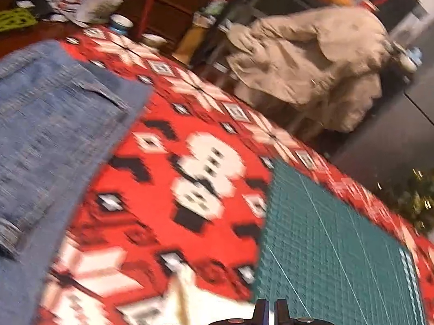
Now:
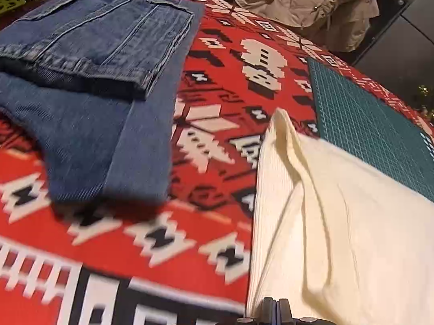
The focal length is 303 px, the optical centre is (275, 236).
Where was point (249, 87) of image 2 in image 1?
[174, 216]
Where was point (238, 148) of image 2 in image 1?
[127, 320]
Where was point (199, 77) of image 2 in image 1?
[111, 202]
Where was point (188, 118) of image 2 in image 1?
[77, 271]
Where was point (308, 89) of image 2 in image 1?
[260, 210]
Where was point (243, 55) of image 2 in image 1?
[185, 161]
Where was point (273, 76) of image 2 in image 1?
[216, 194]
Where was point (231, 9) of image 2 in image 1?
[199, 87]
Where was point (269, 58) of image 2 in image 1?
[221, 164]
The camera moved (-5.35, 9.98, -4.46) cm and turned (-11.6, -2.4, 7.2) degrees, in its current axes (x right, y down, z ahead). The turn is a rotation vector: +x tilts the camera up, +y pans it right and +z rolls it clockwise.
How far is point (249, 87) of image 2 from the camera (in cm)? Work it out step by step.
In image 1: (174, 216)
Lens distortion: too large to triangulate
Depth ≈ 28.9 cm
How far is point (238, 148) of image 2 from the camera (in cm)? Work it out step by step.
In image 1: (127, 320)
Lens distortion: too large to triangulate
Depth ≈ 23.5 cm
